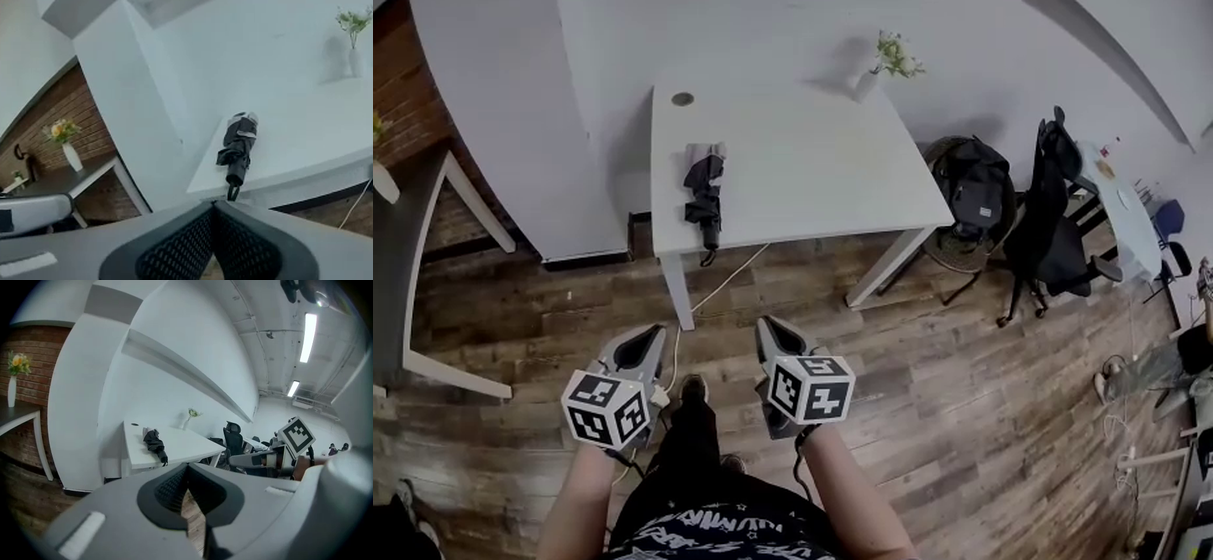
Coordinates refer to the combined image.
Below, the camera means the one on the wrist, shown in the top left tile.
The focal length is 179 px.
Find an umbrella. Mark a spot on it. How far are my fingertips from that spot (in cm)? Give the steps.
Where the fingertips would meet: pixel (201, 199), depth ≈ 10.7 cm
Umbrella: pixel (237, 148), depth ≈ 39.5 cm
Forward = object depth − fingertip depth = 39.5 − 10.7 = 28.8 cm
Right of the fingertips ≈ 6.2 cm
Down from the fingertips ≈ 2.1 cm
Total distance = √(forward² + right² + down²) = √(28.8² + 6.2² + 2.1²) = 29.5 cm
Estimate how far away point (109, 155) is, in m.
1.197
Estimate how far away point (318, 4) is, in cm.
70.3
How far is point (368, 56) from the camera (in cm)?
70.4
